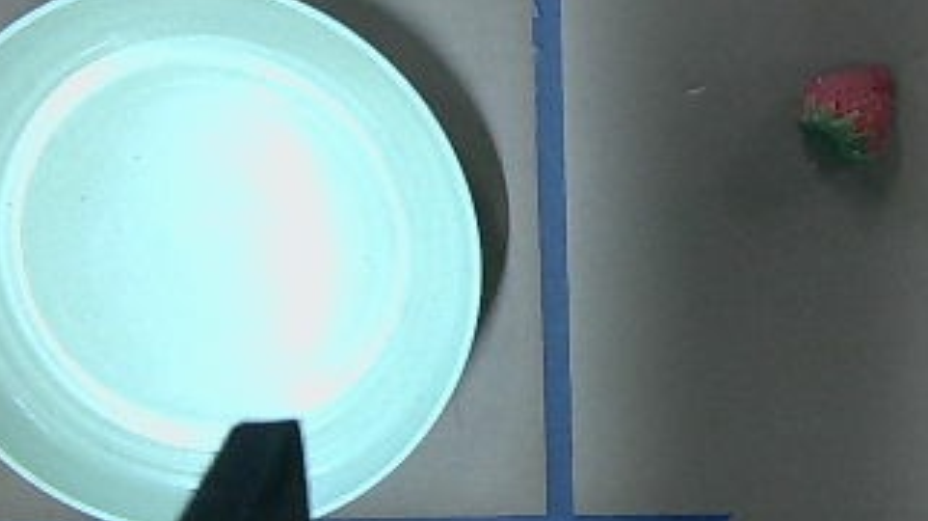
Input: How far ahead along the tool axis is the plate at 189,212 from the TCP?
A. 2 inches
B. 4 inches
C. 7 inches
D. 12 inches
Output: D.
